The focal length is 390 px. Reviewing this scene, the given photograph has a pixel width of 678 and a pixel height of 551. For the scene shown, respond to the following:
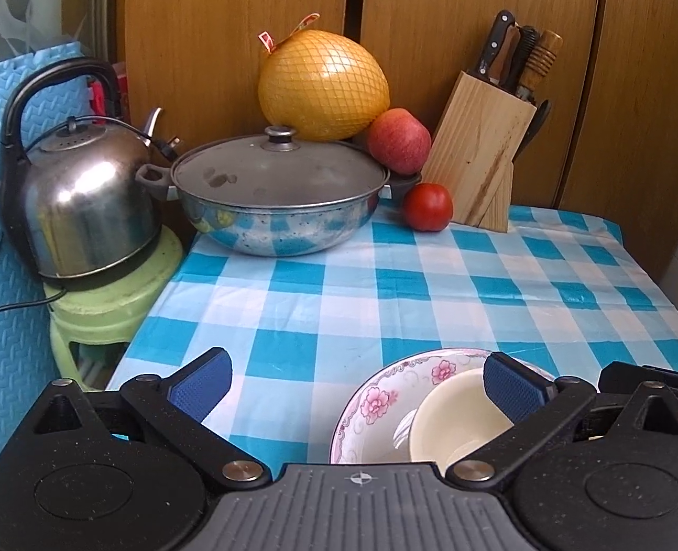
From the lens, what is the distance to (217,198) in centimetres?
37.5

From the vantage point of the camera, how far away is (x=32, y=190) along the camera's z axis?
1.187 ft

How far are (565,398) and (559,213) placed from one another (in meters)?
0.638

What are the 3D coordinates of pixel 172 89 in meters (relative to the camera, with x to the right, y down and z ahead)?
(-0.276, -0.299, 0.546)

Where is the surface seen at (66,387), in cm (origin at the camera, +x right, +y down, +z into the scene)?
(-7.2, 3.0, 8.1)

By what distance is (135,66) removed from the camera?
522 millimetres

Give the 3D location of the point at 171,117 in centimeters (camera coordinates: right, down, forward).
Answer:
(-28.2, -25.9, 57.3)

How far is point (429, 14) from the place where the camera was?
45.2 cm

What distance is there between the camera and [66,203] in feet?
1.283

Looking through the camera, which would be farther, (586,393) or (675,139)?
(675,139)

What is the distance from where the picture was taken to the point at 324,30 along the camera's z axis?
1.602 feet

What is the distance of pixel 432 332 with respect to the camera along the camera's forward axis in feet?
1.175

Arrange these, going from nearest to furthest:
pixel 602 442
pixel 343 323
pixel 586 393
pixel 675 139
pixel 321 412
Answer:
1. pixel 602 442
2. pixel 586 393
3. pixel 321 412
4. pixel 343 323
5. pixel 675 139

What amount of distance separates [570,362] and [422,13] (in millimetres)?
483

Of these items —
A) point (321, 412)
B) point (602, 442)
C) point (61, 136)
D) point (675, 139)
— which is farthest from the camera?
point (675, 139)

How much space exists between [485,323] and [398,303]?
9.1 cm

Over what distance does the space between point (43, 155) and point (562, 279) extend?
68.8 centimetres

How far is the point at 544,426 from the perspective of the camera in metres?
0.070

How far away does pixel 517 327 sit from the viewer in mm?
368

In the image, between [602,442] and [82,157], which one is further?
[82,157]

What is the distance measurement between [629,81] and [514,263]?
0.397 m

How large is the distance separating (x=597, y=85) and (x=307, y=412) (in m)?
0.628

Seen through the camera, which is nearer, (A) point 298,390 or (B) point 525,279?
(A) point 298,390
